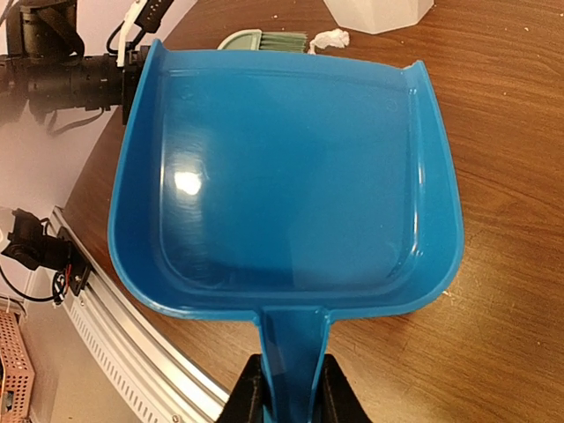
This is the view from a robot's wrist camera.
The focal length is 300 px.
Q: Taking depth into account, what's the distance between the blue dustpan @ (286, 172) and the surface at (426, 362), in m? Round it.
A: 0.21 metres
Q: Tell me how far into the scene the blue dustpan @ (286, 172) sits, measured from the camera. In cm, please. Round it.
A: 11 centimetres
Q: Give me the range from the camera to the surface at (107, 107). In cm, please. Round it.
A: 27 centimetres
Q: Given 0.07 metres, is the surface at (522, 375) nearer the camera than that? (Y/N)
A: N
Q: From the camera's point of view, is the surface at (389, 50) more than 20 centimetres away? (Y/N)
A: Y
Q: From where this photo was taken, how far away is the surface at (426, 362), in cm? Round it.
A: 21 centimetres
